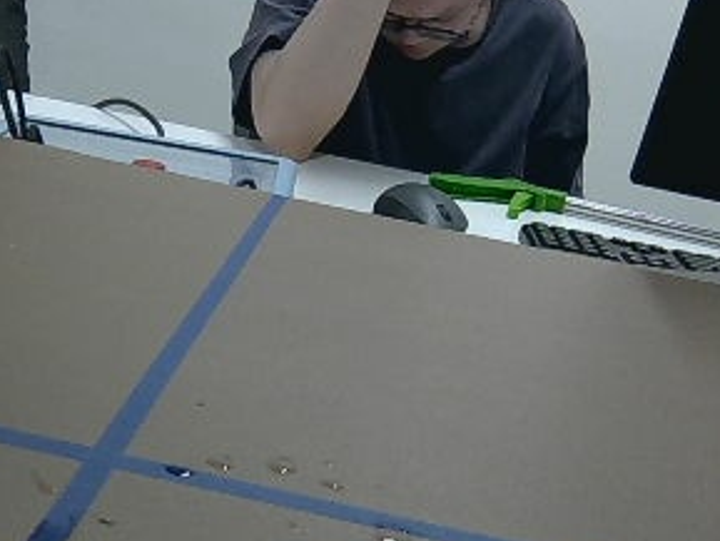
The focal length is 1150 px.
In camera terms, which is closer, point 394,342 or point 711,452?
point 711,452

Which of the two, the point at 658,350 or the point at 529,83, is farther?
the point at 529,83

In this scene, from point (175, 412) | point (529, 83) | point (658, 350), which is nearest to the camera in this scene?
point (175, 412)

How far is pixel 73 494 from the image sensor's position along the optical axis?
341mm

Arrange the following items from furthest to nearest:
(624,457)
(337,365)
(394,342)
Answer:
(394,342), (337,365), (624,457)

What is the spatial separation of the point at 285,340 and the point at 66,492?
0.568ft

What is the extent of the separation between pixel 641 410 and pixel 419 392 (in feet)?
0.34

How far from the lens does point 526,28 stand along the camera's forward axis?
142.3 cm

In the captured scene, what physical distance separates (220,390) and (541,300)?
0.825 feet

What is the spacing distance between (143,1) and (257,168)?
5.369 ft

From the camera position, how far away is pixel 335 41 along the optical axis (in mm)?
1269

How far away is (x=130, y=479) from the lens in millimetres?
356

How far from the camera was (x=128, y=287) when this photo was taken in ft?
1.73

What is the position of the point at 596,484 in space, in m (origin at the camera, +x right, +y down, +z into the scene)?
(0.087, 0.079, 0.425)

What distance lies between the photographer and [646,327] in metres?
0.63

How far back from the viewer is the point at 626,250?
116.0 cm

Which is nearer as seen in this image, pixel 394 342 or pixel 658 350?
pixel 394 342

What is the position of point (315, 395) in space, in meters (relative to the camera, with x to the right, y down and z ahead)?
(-0.018, 0.049, 0.450)

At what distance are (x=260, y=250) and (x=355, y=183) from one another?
0.68 metres

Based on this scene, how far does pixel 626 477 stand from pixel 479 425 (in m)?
0.06

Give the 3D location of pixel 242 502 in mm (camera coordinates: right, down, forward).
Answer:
(-37, 73, 359)

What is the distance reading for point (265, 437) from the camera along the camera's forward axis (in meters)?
0.41

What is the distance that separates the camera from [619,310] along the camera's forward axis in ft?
2.13
